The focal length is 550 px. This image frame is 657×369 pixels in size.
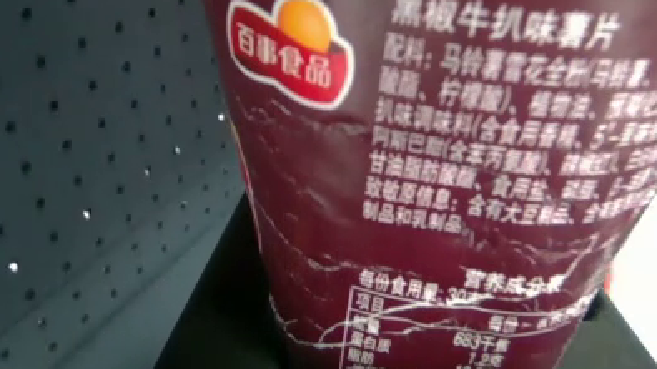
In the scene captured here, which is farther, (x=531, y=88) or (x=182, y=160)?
(x=182, y=160)

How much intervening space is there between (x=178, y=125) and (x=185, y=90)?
2.4cm

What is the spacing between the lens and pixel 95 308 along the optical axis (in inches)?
14.15

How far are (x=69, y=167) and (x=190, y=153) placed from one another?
11.1cm

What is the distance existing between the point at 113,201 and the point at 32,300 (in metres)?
0.072

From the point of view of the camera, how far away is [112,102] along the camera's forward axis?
1.036 ft

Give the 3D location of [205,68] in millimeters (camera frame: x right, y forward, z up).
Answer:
(-86, 389, 82)

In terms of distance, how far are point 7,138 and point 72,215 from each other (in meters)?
0.068

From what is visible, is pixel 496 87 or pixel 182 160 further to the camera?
pixel 182 160

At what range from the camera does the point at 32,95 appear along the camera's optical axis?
265mm

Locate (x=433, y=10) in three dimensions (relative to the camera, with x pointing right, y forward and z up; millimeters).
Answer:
(8, 39, 13)

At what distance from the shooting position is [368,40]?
4.2cm

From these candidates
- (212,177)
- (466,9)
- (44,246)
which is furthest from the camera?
(212,177)

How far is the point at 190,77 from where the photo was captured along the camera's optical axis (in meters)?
0.377

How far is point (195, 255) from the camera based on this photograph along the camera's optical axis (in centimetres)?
43.8

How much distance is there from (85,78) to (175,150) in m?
0.104

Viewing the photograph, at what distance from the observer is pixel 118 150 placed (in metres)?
0.335

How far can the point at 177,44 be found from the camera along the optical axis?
0.352 m

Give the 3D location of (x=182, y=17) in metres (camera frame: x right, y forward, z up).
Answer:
(-0.092, 0.350, 0.107)

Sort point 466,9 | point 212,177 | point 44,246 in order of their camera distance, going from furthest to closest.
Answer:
point 212,177, point 44,246, point 466,9

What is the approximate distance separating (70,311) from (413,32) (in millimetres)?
352

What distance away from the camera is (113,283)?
36.9cm
